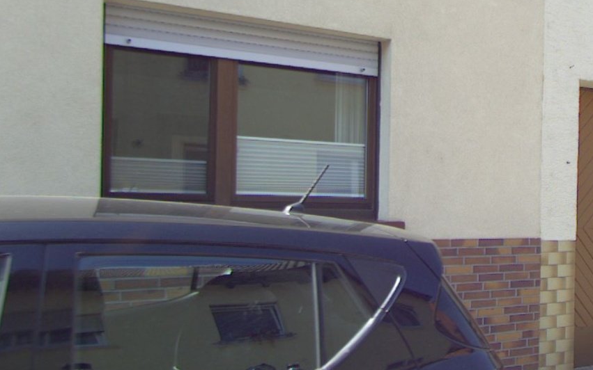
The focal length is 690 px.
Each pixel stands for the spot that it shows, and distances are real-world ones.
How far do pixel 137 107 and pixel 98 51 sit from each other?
3.83m

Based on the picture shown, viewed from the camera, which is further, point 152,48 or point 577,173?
point 577,173

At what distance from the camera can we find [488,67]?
5.21 meters

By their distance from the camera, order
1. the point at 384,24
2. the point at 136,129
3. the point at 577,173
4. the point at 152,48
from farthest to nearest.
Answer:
the point at 136,129, the point at 577,173, the point at 384,24, the point at 152,48

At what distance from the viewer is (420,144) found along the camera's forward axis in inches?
197

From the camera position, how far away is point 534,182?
536cm

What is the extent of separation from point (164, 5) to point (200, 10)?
0.67 ft

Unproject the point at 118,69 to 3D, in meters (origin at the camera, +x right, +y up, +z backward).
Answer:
(-1.93, 1.23, -8.18)

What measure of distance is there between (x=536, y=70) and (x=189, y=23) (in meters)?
2.73

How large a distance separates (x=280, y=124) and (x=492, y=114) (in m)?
3.95

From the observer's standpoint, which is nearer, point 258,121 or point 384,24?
point 384,24

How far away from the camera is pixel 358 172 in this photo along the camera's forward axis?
16.6ft

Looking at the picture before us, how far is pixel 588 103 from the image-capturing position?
19.3ft

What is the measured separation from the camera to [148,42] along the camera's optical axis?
452 centimetres

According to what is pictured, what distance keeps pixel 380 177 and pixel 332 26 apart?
1068 mm

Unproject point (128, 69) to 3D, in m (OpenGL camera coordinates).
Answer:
(-1.82, 1.23, -8.18)

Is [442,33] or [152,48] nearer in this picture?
[152,48]

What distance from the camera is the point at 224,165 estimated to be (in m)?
4.72

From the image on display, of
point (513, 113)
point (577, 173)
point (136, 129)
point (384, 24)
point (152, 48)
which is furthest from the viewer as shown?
point (136, 129)

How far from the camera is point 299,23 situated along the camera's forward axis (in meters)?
4.70

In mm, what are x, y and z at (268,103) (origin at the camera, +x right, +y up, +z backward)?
(-313, 968, -8730)

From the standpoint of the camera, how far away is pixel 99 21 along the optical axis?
4.41 m

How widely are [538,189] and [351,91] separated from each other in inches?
66.8
